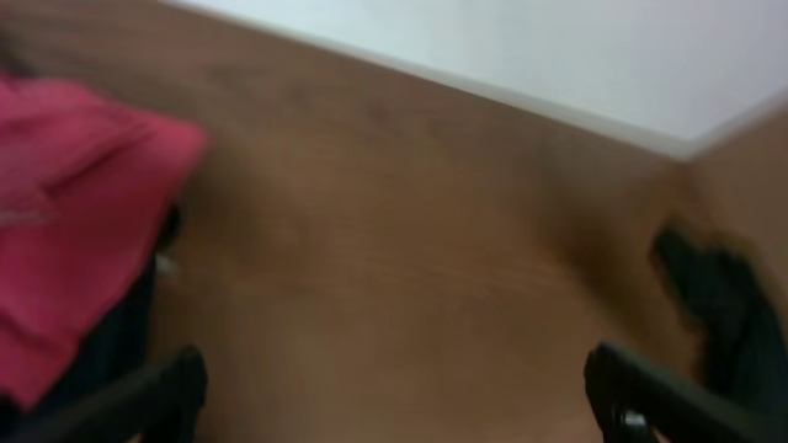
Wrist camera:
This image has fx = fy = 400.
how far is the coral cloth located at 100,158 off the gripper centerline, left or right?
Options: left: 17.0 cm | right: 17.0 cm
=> left: 17.0 cm
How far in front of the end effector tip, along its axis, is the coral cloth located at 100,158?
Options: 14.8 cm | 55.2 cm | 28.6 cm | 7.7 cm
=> 14.8 cm
